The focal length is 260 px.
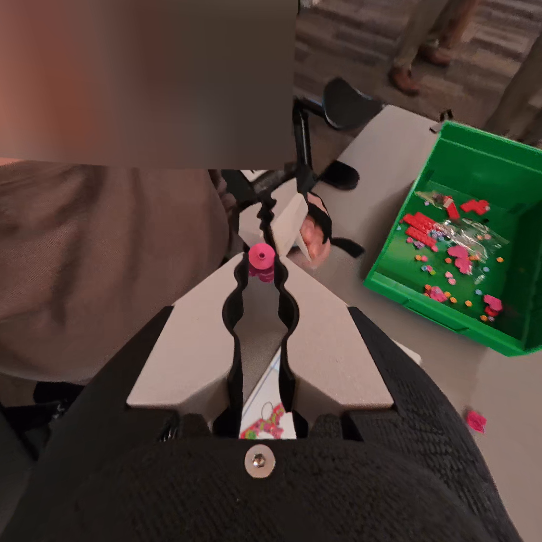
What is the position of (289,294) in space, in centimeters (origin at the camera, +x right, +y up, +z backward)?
(0.7, -0.9, -10.2)

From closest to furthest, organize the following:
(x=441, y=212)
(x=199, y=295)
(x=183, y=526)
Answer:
(x=183, y=526) → (x=199, y=295) → (x=441, y=212)

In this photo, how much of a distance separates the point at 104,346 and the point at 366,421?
0.966ft

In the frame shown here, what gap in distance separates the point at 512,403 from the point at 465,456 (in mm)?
420

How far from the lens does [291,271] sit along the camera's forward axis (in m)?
0.12

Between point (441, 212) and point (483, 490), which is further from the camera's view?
point (441, 212)

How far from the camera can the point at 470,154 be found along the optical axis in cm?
45.1

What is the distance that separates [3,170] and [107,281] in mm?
111

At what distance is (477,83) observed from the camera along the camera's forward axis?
80.50 inches

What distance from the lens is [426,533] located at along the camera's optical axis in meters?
0.04

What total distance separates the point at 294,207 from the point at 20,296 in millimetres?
226

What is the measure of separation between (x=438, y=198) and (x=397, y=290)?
0.24m

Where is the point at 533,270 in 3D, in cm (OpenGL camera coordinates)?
(36.5, 0.0, -37.9)

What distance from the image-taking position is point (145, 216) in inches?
10.58

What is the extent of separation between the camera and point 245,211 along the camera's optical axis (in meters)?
0.24

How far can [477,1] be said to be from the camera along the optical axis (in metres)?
2.02

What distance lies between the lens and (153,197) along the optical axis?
273mm

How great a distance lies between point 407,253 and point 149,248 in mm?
389

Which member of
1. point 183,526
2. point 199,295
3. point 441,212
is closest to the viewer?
point 183,526

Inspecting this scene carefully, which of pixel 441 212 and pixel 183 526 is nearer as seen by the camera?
pixel 183 526

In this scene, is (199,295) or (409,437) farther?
(199,295)

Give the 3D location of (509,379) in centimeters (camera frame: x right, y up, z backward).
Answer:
(31.9, -14.6, -35.8)

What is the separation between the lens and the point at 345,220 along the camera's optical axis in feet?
1.55
